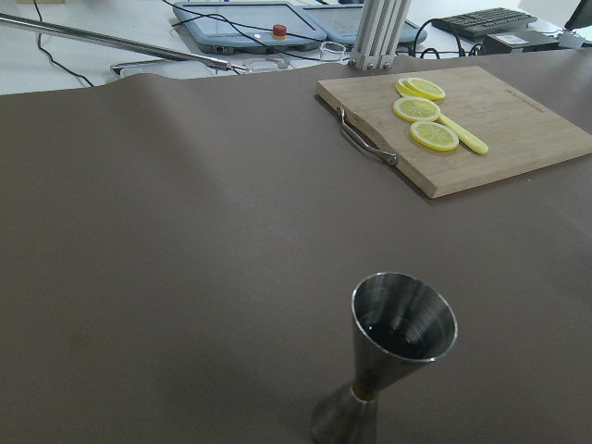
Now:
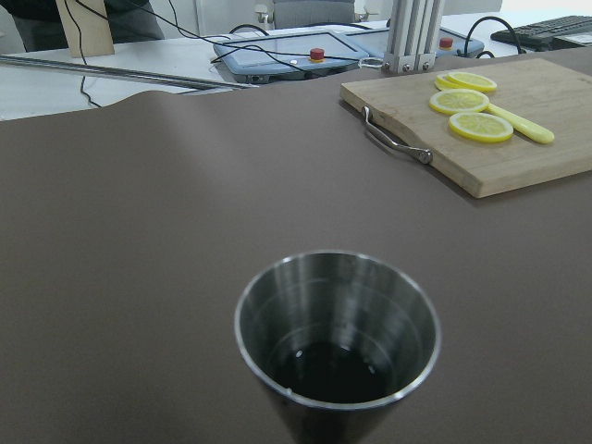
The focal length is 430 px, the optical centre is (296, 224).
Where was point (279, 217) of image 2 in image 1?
[284, 210]
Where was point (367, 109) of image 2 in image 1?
[343, 110]
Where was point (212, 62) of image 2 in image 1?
[173, 25]
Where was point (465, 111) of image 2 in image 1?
[422, 120]
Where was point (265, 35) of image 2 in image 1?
[225, 1]
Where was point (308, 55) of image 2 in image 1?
[271, 29]
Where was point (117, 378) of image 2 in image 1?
[189, 341]
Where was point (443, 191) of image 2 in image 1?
[406, 190]
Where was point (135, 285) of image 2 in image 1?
[181, 267]
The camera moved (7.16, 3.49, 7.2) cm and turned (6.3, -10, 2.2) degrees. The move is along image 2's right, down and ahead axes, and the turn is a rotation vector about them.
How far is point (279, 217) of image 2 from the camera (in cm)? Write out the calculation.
Match in image 1: (284, 210)
Lens distortion: small
Corrected for the turn = (284, 210) rotated by (-6.3, 10, -2.2) degrees = (360, 257)
Parallax in x = 360 - 279 = 81 px
Pixels from centre = 360 - 296 = 64 px
Depth = (focal length * move right - pixels from centre * move ahead) / parallax = (430 * 7.16 - 64 * 7.2) / 81 = (3078.8 - 460.8) / 81 = 2618 / 81 = 32.3 cm
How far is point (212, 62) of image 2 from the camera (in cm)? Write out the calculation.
Match in image 1: (173, 25)
Lens distortion: small
Corrected for the turn = (173, 25) rotated by (-6.3, 10, -2.2) degrees = (248, 89)
Parallax in x = 248 - 212 = 36 px
Pixels from centre = 248 - 296 = -48 px
Depth = (focal length * move right - pixels from centre * move ahead) / parallax = (430 * 7.16 - (-48) * 7.2) / 36 = (3078.8 - (-345.6)) / 36 = 3424.4 / 36 = 95.1 cm
